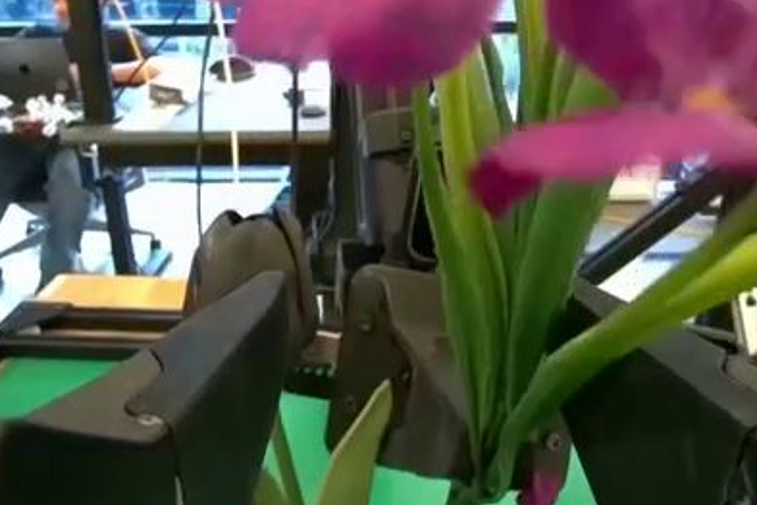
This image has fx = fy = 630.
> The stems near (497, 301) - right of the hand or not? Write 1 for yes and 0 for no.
1
